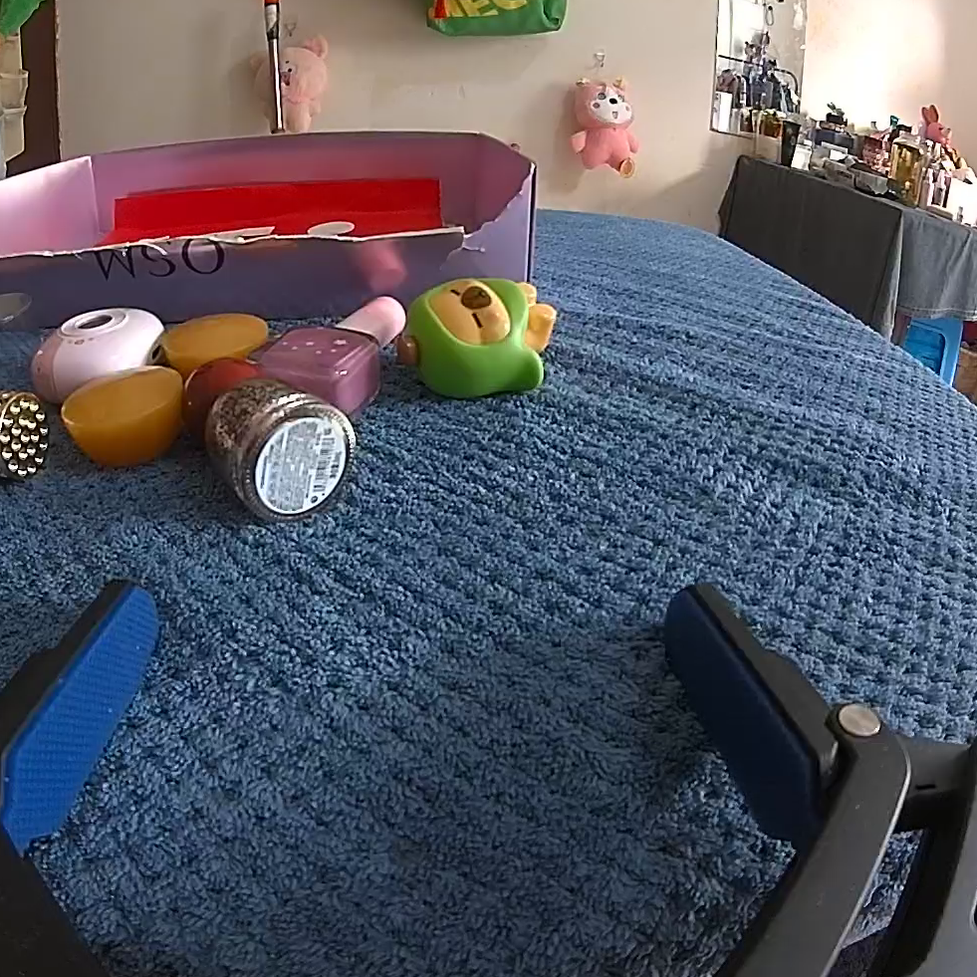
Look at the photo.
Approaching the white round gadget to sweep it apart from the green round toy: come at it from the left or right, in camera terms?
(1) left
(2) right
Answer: (2) right
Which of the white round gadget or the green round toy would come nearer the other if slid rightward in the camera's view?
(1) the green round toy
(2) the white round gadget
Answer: (2) the white round gadget
